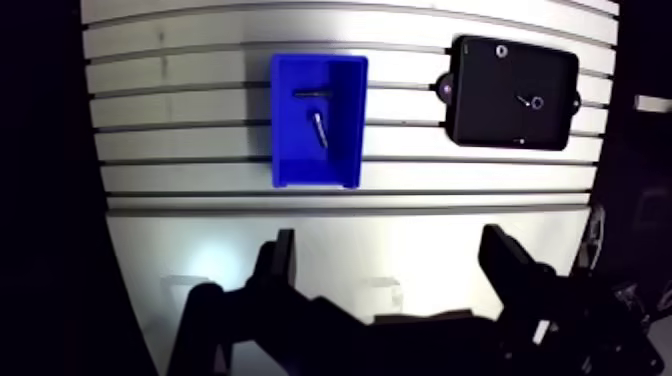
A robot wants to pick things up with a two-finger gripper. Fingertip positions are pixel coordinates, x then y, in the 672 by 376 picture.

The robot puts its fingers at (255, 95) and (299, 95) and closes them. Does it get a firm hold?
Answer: Yes

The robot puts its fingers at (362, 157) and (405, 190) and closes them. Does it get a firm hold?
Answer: No

